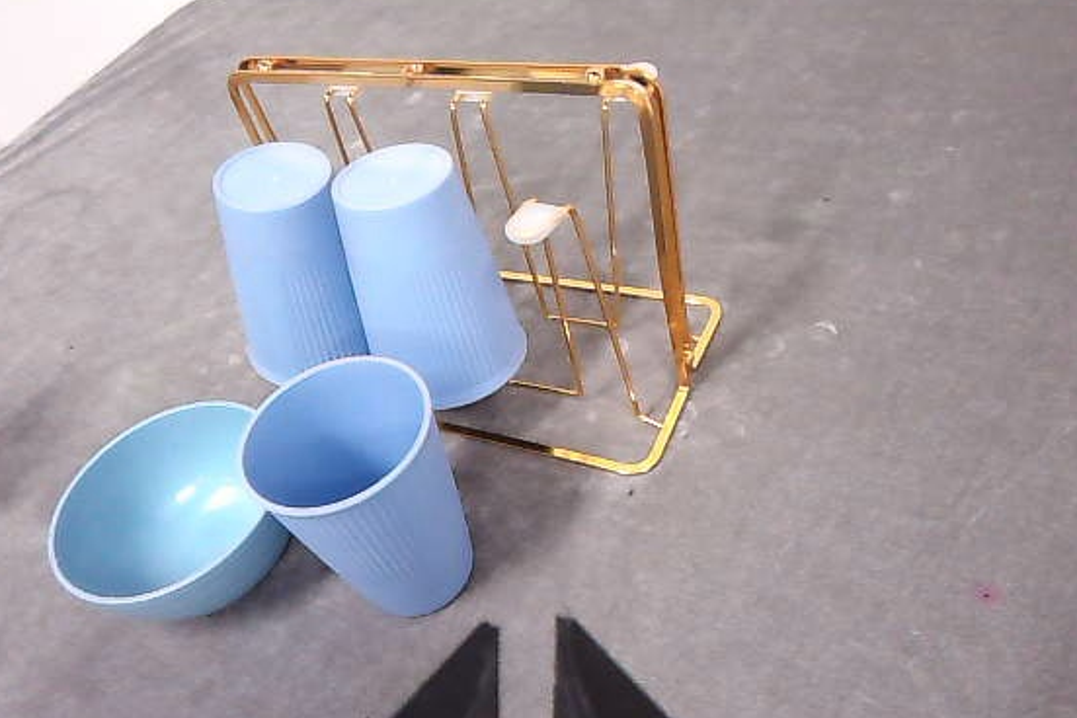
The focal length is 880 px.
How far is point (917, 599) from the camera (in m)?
0.361
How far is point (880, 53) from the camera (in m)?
0.608
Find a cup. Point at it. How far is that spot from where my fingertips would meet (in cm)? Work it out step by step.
Where the fingertips would meet: pixel (529, 651), depth ≈ 12.3 cm
Cup: pixel (344, 457), depth ≈ 39.2 cm
Forward = object depth - fingertip depth = 39.2 - 12.3 = 26.9 cm
Right of the fingertips ≈ -8.1 cm
Down from the fingertips ≈ -2.2 cm
Distance = sqrt(forward^2 + right^2 + down^2) = sqrt(26.9^2 + (-8.1)^2 + (-2.2)^2) = 28.2 cm
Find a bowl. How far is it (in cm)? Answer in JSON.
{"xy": [159, 535], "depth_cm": 46.7}
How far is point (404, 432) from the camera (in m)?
0.384
